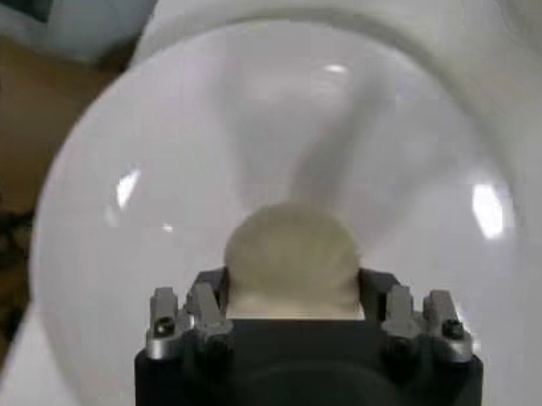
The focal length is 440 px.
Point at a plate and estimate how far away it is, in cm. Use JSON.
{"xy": [278, 112], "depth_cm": 29.1}
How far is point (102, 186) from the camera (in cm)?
28.5
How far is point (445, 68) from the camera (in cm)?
30.5
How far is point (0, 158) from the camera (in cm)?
98.6
